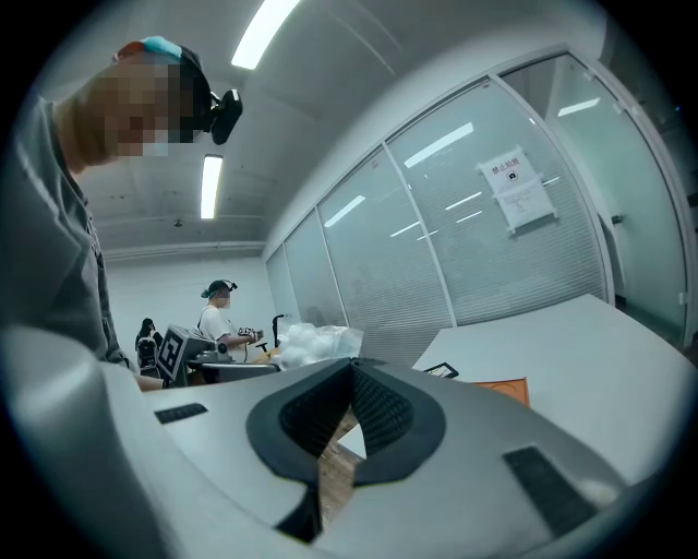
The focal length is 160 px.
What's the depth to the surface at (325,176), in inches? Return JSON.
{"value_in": 70.4}
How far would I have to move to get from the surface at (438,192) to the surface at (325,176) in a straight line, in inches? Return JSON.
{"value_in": 53.2}
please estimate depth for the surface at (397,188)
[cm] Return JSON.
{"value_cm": 123.2}
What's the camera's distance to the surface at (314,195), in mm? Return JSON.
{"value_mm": 1963}
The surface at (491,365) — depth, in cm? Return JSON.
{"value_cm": 47.0}
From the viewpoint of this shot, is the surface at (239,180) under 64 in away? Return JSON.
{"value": false}
